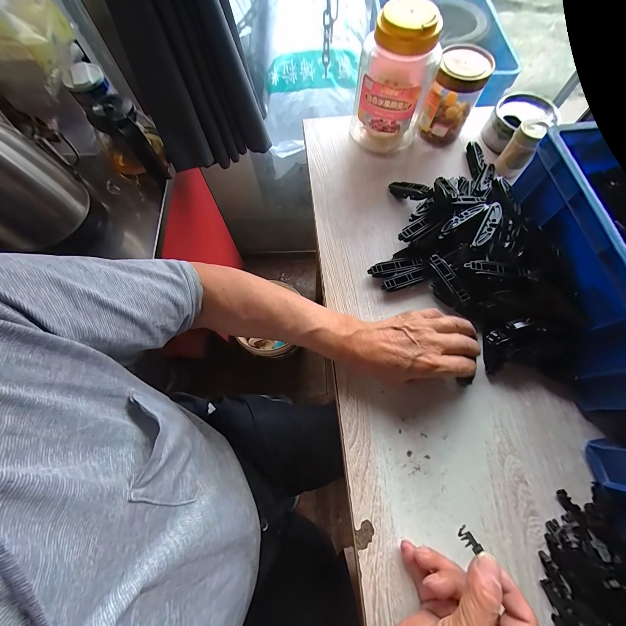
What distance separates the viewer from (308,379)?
1065 mm

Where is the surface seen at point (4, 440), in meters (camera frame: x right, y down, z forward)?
(-0.180, 0.074, 0.158)

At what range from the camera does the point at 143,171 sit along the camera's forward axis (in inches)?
19.27

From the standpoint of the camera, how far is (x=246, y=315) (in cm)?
32.5

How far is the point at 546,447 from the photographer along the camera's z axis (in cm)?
32.1

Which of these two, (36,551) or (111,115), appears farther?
(111,115)

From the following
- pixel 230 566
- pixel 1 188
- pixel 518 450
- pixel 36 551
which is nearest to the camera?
pixel 36 551

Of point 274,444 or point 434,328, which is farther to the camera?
point 274,444

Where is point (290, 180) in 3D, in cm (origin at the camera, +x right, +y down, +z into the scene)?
(-8.9, -52.1, 106.7)

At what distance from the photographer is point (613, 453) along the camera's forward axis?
0.290 m

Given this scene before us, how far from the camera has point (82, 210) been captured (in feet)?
1.485

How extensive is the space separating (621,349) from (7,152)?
77.1 centimetres

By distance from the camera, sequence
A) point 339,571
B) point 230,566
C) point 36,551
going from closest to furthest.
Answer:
point 36,551 < point 230,566 < point 339,571

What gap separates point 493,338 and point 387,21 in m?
0.422

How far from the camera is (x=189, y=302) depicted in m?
0.299

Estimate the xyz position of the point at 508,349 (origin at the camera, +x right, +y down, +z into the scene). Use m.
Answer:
(0.244, 0.046, 0.337)

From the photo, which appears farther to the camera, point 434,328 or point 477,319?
point 477,319

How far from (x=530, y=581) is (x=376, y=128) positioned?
63.2 centimetres

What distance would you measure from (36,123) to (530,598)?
949 millimetres

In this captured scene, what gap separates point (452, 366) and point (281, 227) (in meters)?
1.126

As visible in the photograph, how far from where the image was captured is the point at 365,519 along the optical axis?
0.298 m

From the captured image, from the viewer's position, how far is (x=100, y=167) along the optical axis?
1.673 ft

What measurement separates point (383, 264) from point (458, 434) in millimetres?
239
